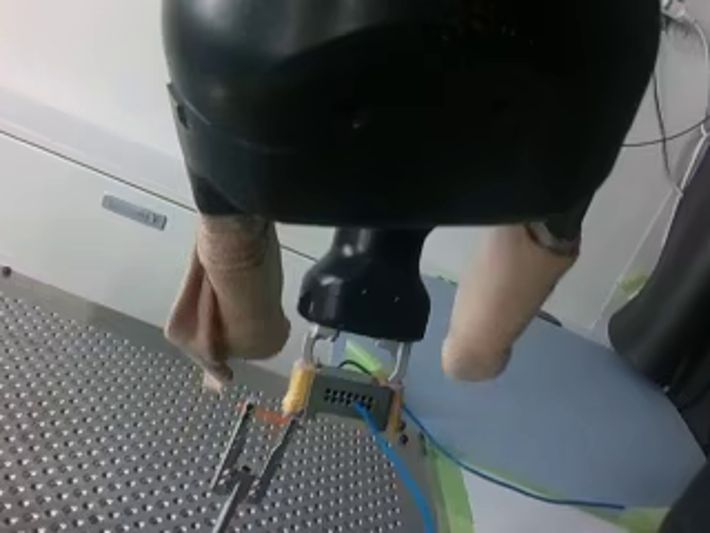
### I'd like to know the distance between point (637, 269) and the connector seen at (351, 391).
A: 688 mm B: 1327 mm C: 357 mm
B

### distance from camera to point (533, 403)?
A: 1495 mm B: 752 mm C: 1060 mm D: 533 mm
C

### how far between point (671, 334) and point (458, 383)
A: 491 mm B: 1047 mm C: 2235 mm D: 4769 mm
A

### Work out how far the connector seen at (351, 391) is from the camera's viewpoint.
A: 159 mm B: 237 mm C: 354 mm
C

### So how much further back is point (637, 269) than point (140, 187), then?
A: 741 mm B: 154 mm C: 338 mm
C

